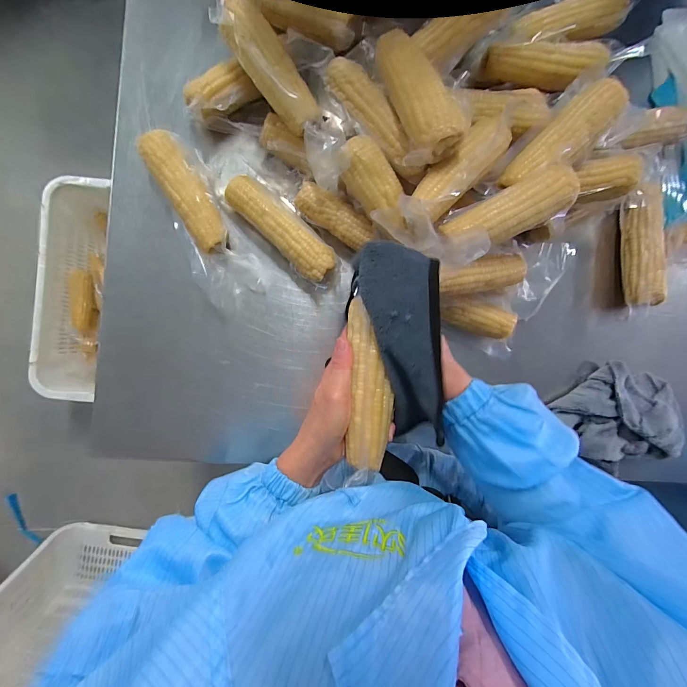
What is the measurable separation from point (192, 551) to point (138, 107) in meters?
0.54

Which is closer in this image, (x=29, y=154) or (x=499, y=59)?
(x=499, y=59)

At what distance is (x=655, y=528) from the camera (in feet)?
0.82

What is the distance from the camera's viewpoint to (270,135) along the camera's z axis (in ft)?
1.34

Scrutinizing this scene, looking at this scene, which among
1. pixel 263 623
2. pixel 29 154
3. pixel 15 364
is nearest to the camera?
pixel 263 623

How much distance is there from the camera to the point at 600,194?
0.42 m

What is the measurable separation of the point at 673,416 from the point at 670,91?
49.5 cm

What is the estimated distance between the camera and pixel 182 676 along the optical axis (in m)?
0.17

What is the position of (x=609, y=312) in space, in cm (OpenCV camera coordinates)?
(42.2, -5.0, 52.5)

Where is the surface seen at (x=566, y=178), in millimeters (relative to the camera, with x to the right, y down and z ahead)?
(232, -171, 344)

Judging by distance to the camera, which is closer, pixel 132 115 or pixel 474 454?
pixel 474 454

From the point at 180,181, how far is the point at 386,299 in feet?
0.99

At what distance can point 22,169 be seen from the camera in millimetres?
1337

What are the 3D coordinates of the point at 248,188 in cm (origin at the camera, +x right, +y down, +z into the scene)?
(-11.9, -19.6, 41.6)

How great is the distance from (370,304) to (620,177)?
1.191ft

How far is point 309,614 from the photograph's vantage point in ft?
0.63

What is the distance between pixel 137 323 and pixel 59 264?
28.34 inches

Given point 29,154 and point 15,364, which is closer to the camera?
point 15,364

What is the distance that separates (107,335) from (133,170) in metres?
0.22

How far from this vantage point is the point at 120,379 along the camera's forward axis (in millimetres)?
445

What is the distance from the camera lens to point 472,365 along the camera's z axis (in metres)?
0.48

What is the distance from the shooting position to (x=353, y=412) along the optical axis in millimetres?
316

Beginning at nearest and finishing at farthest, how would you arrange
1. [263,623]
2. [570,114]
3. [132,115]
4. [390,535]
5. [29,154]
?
1. [263,623]
2. [390,535]
3. [570,114]
4. [132,115]
5. [29,154]
